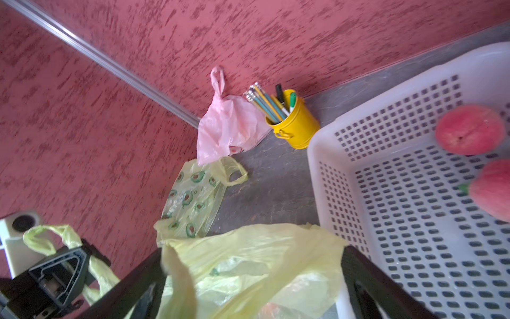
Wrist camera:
Distance from the fingertips to the white basket at pixel x=390, y=202: 30.9 centimeters.
